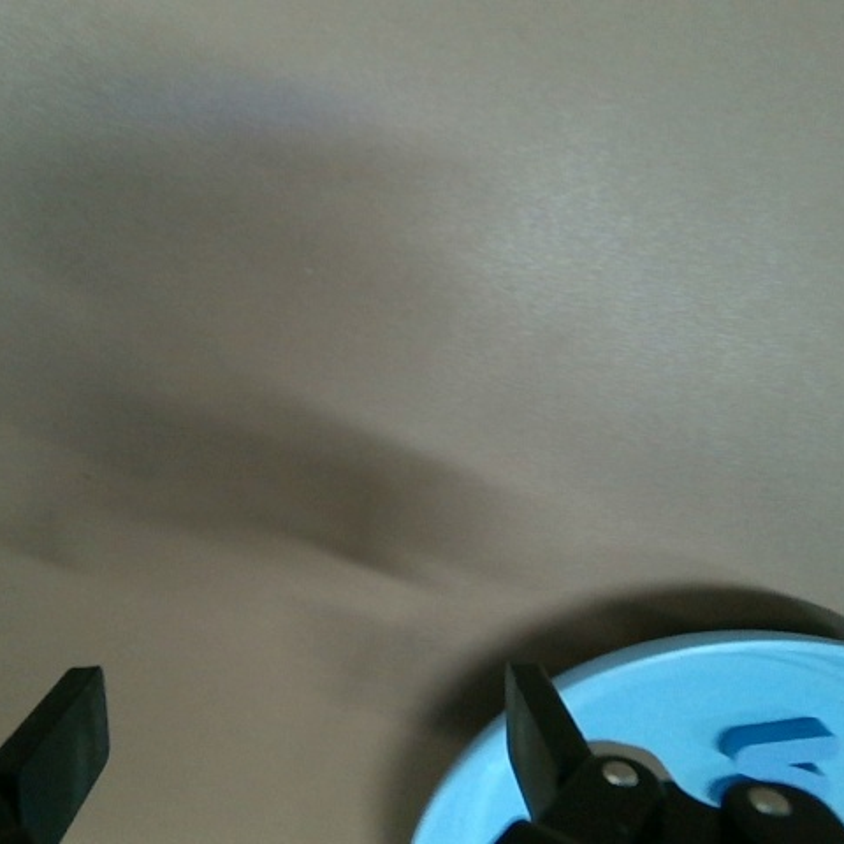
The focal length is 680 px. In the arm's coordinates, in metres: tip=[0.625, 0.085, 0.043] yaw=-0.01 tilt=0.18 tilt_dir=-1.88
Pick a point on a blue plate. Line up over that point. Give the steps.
Blue plate: at (807, 713)
Going straight down, the gripper lands at: (322, 578)
Error right in the image ≈ 0.151 m
Error up in the image ≈ -0.043 m
Image right, in the arm's axes = (cos(yaw), sin(yaw)) = (cos(-0.01), sin(-0.01)) = (1.000, -0.010)
Image up, in the arm's axes = (-sin(yaw), cos(yaw)) = (0.010, 1.000)
Move = error right × image right + error up × image up = 0.151 × (1.000, -0.010) + (-0.043) × (0.010, 1.000) = (0.151, -0.045) m
Goal = tip + move = (0.625, 0.085) + (0.151, -0.045) = (0.776, 0.040) m
Distance to move = √(0.151² + (-0.045)²) = 0.158 m
Lined up already (within 0.02 m)? 0.158 ≥ 0.02, so no
